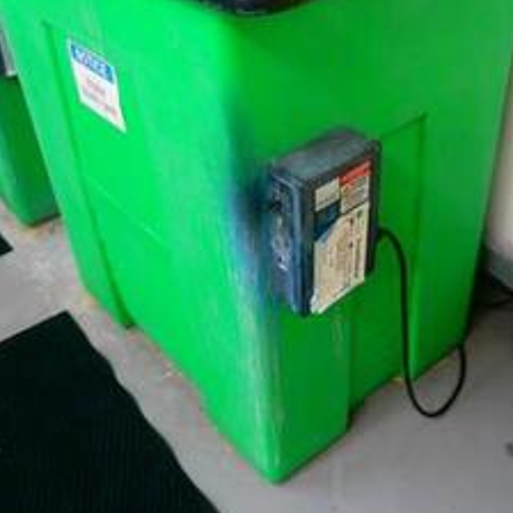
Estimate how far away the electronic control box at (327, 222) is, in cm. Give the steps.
Opposite edges: (321, 136), (320, 314)
Actual size ≈ 25.3 cm
Size in the image = √((321 − 320)² + (314 − 136)²) = 178 px
Focal length ≈ 760 px
Distance from the camera = focal length × actual size / size in the image = 760 × 25.3 / 178 = 108.0 cm
